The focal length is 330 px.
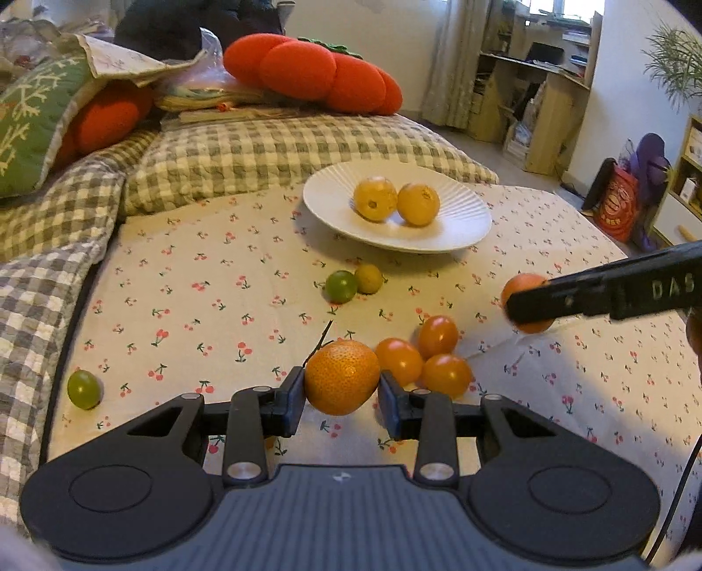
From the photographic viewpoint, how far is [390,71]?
77.73 inches

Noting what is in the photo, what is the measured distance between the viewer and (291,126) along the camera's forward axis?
453 mm

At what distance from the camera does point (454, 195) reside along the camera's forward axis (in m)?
0.384

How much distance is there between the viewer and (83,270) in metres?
0.242

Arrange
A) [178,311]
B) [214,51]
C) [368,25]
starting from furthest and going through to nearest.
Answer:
1. [368,25]
2. [214,51]
3. [178,311]

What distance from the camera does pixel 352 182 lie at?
1.291ft

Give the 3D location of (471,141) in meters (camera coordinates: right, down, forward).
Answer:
(0.959, -1.177, 2.070)

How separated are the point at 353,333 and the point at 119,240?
0.307 m

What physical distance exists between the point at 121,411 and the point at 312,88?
1.700ft

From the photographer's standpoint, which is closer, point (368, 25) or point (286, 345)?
point (286, 345)

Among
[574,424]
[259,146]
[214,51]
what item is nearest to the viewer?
[574,424]

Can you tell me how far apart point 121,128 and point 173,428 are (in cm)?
60.3

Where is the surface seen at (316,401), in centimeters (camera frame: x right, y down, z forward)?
(-1.1, 4.5, 14.2)

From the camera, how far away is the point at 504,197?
1.615ft

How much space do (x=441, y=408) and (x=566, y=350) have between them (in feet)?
0.834

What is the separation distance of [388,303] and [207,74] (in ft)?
1.982

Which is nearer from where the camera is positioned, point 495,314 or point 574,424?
point 574,424

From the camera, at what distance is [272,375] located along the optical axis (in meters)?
0.229

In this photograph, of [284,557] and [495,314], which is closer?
[284,557]

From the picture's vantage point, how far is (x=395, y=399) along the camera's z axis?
117 mm

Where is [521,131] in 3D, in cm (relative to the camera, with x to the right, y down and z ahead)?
(116.0, -109.4, 167.2)

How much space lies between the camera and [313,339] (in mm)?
255

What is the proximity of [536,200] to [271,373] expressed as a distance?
55.3 centimetres
